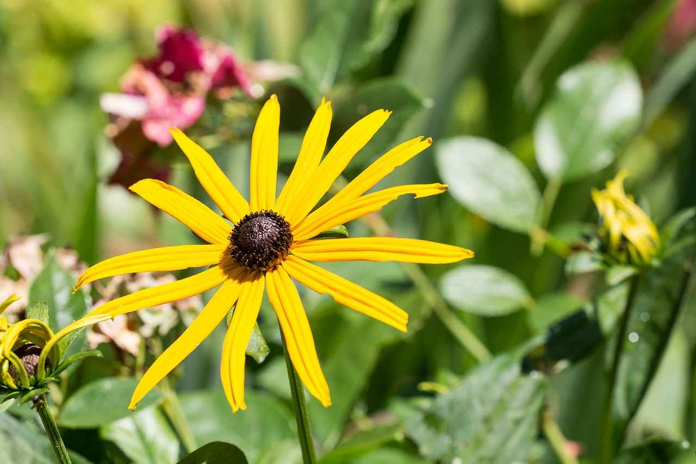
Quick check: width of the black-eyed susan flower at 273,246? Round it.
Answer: ~3in
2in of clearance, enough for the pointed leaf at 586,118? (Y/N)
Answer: Y
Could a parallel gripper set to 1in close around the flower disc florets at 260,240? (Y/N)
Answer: Y
